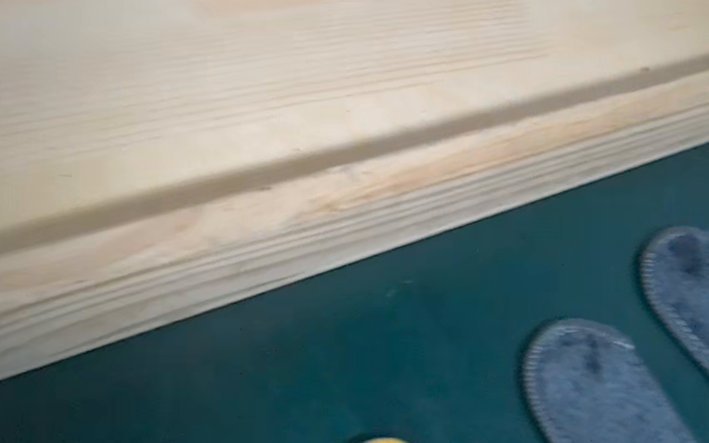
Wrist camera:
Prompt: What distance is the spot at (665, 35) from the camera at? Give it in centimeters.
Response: 36.4

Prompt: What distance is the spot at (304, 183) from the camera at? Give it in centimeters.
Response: 18.6

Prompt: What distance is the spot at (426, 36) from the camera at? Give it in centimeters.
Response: 30.7

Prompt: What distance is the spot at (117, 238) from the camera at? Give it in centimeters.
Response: 16.0

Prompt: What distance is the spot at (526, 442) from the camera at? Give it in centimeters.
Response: 22.1

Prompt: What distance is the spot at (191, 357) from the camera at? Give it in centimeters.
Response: 20.1

